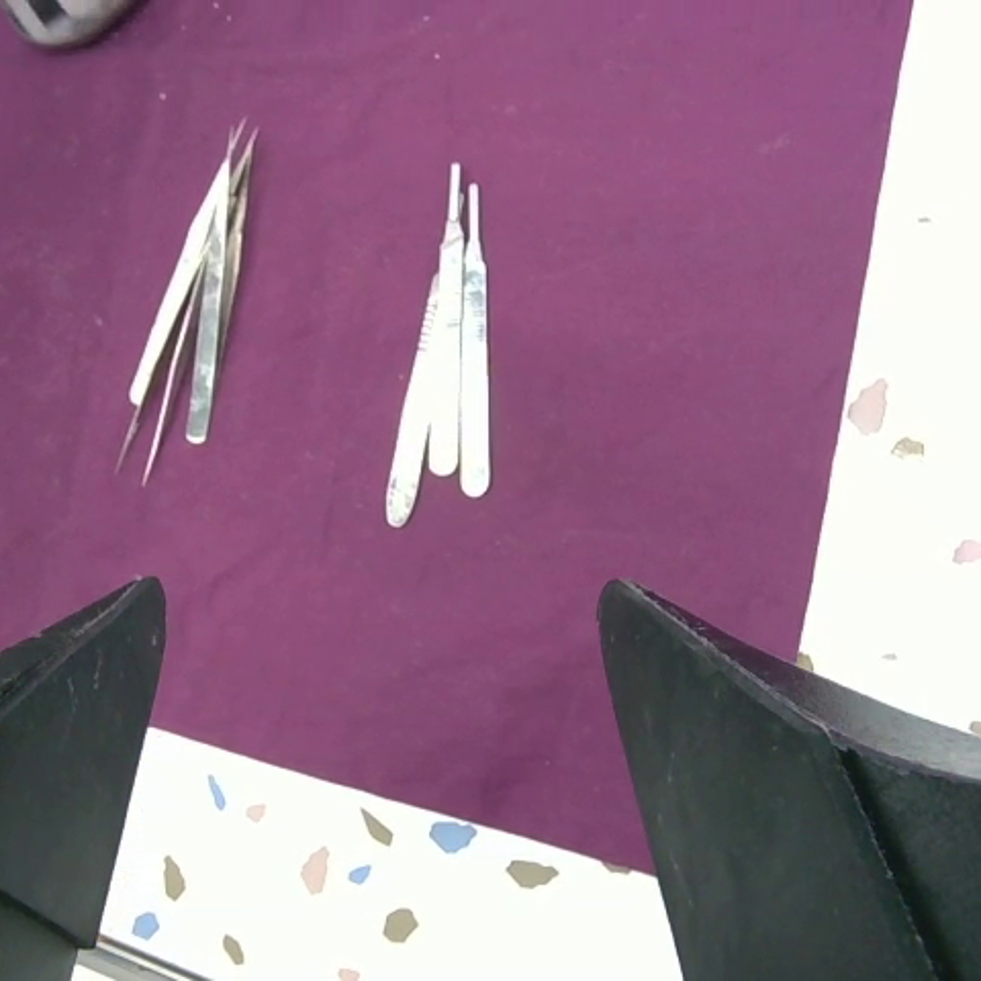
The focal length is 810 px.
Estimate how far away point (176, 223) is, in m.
0.363
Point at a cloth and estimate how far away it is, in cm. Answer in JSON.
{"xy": [673, 158], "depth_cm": 30.0}
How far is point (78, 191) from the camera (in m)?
0.380
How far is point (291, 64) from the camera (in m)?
0.351
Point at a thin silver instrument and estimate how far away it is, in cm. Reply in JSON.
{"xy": [475, 444], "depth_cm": 31.5}
